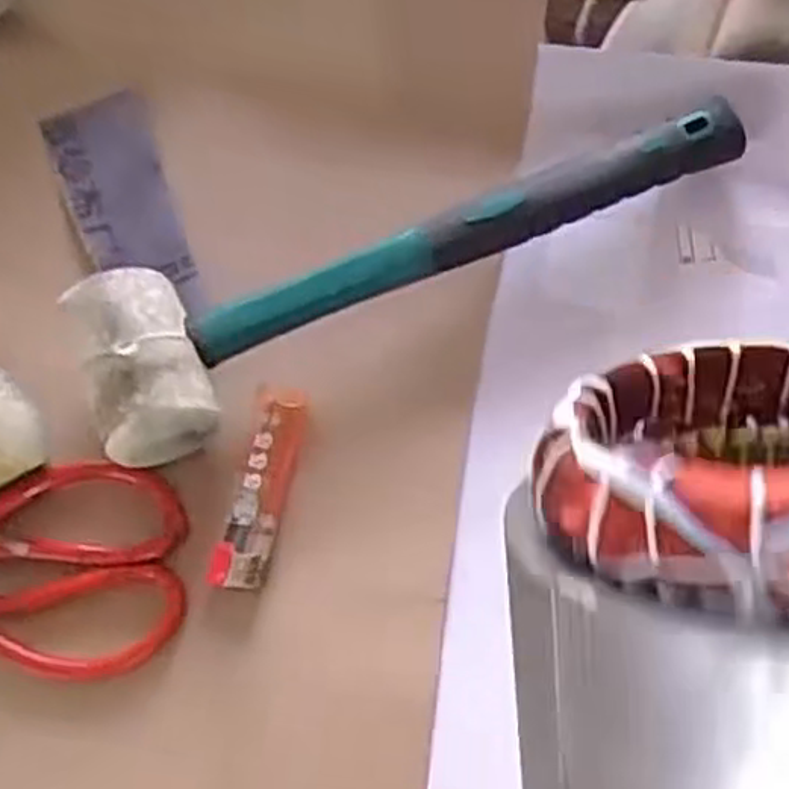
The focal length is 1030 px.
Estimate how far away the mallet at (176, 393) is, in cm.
42.3
